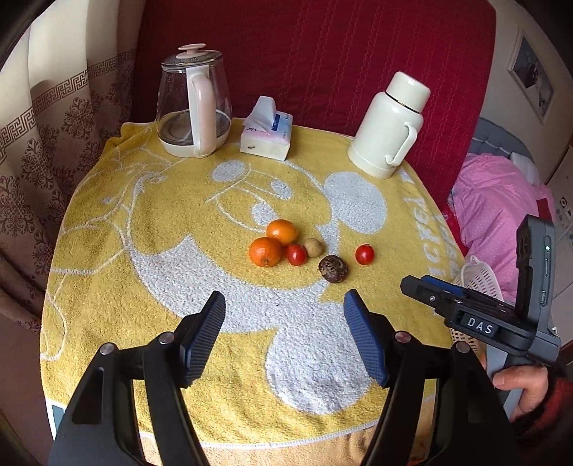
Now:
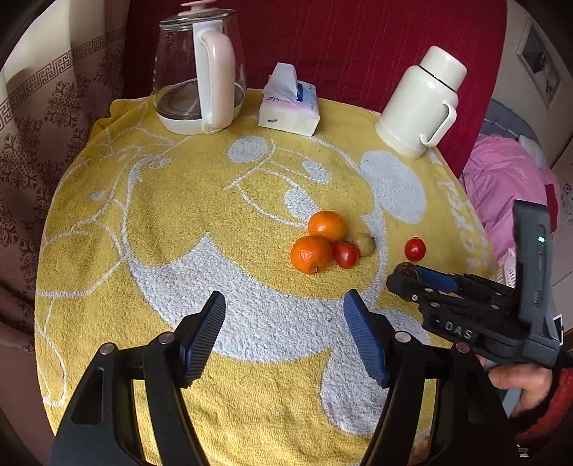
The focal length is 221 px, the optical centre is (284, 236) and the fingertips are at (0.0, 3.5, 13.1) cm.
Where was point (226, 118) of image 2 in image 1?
[210, 146]
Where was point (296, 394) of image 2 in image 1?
[244, 361]
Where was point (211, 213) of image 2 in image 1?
[194, 219]
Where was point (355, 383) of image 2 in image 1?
[298, 361]
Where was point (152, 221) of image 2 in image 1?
[150, 222]
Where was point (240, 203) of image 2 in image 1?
[217, 212]
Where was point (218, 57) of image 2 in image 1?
[203, 99]
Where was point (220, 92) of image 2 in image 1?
[205, 126]
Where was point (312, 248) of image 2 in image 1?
[264, 246]
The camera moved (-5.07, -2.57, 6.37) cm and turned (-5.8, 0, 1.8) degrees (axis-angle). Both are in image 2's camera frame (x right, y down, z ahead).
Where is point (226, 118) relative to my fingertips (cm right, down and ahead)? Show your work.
Match in image 1: (210, 146)
Lens distortion: too large to triangulate
Depth by eye ≈ 24.2 cm
Right of the camera ≈ -7.3 cm
Down from the camera ≈ -14.9 cm
Offset = (right, down, depth) - fingertips = (-7.3, -14.9, 24.2) - (0.0, 3.5, 13.1) = (-7.3, -18.4, 11.1) cm
Between the fingers? no
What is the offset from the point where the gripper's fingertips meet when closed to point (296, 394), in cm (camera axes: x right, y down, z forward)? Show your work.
Match in image 1: (244, 361)
Lens distortion: too large to triangulate
Depth by eye ≈ 16.3 cm
Right of the camera ≈ 1.1 cm
Down from the camera ≈ 14.3 cm
Offset = (right, down, depth) - fingertips = (1.1, 14.3, 16.3) - (0.0, 3.5, 13.1) = (1.1, 10.8, 3.2) cm
Between the fingers? no
